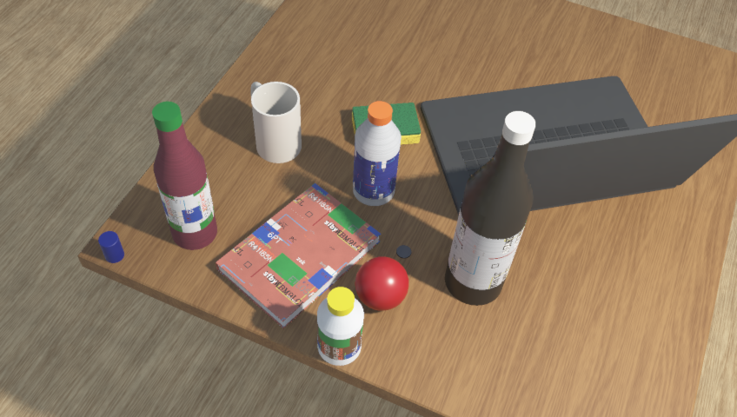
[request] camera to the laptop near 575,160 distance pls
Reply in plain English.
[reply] Estimated at 937 mm.
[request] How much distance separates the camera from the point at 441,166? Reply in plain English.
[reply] Its depth is about 1120 mm.
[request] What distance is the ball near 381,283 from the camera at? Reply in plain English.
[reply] Approximately 931 mm.
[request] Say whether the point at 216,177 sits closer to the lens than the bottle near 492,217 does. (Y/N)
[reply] N.
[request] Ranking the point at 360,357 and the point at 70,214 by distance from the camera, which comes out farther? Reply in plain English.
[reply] The point at 70,214 is the more distant one.
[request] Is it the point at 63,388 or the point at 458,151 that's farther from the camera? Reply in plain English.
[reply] I'd go with the point at 63,388.
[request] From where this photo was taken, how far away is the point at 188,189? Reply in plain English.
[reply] The camera is 922 mm from the point at 188,189.
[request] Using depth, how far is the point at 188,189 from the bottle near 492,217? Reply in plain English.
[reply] Looks like 357 mm.
